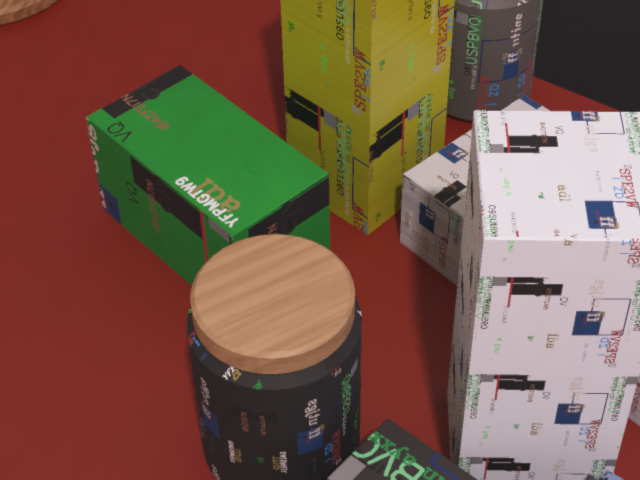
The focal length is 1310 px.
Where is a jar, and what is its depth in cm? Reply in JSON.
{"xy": [276, 359], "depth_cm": 56.4}
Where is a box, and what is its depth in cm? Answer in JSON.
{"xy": [201, 173], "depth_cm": 70.5}
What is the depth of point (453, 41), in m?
0.798
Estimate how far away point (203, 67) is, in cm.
88.5
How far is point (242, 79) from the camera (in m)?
0.876
